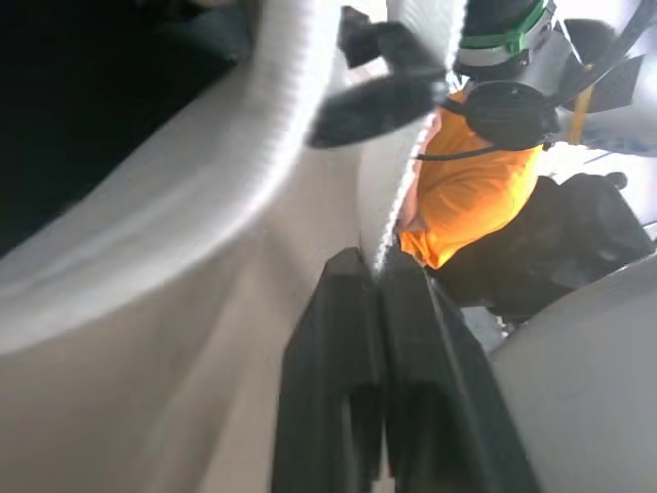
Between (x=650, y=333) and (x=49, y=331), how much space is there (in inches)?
10.46

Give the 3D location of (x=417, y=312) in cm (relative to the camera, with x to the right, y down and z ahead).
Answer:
(1.4, 1.1, 6.5)

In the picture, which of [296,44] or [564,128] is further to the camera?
[564,128]

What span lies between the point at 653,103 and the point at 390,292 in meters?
0.268

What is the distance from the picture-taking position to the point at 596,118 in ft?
0.829

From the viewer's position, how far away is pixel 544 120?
249 millimetres

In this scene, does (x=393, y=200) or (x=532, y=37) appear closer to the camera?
(x=393, y=200)

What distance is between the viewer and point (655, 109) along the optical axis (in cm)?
23.9

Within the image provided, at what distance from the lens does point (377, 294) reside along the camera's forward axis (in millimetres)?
70

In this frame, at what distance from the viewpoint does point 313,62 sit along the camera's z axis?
2.87 inches

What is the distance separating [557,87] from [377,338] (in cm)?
24.6

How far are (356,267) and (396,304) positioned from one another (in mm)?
12

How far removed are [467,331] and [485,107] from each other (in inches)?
8.73

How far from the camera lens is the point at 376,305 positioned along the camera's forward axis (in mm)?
69

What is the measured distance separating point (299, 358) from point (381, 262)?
24 millimetres

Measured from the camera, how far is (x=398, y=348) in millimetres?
61

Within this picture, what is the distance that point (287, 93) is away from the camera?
2.88 inches

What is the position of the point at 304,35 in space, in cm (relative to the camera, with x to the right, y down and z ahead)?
(-0.5, -3.8, 7.2)

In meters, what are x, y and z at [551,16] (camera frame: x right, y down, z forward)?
(0.123, -0.127, 0.218)

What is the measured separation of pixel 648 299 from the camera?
22.2 cm
